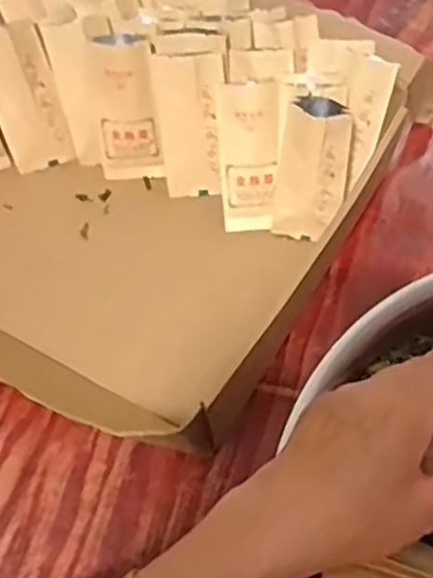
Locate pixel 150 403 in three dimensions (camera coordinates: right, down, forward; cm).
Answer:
(-4.4, 7.8, 49.8)

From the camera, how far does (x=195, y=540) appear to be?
340 millimetres

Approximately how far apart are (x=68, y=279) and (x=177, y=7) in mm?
218

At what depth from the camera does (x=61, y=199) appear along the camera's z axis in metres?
0.582

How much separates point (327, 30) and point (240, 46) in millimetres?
66

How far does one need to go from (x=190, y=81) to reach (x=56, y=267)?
16.9 centimetres

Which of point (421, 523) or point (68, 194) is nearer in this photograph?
point (421, 523)

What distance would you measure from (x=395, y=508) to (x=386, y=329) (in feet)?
0.406

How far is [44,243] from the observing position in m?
0.566

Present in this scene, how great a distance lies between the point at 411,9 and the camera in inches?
25.79

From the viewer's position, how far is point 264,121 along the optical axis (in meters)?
0.524

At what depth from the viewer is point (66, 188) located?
586 millimetres

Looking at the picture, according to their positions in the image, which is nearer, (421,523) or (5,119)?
(421,523)

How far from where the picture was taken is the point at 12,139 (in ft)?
1.917

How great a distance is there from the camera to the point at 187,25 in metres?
0.538

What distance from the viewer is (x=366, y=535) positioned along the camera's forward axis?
317 mm

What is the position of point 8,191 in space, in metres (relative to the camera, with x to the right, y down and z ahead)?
(-0.160, -0.075, 0.587)

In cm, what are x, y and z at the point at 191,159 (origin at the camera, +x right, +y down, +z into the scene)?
(-1.8, -10.0, 56.8)

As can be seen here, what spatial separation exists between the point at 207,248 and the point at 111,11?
19.0cm

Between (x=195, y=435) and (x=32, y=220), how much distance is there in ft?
0.709

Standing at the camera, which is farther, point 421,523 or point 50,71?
point 50,71
